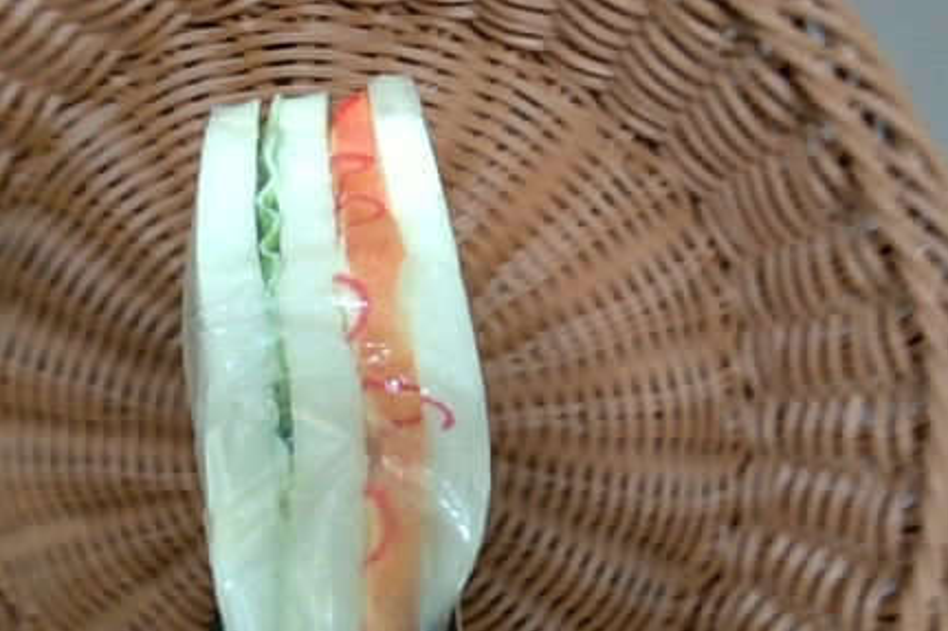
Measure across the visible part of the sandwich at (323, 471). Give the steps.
Physical span ≈ 4.7 cm
Opposite edges: (204, 481), (489, 458)
Span in pixels = sqrt((489 - 204)^2 + (481 - 458)^2) = 286 px
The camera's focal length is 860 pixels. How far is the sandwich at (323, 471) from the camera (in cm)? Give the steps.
Depth = focal length * physical span / span in pixels = 860 * 4.7 / 286 = 14.1 cm
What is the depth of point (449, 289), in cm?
15.2
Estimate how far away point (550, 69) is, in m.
0.21
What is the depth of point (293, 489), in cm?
13.5
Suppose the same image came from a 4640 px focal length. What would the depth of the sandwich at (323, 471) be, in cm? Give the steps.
Depth = focal length * physical span / span in pixels = 4640 * 4.7 / 286 = 76.3 cm
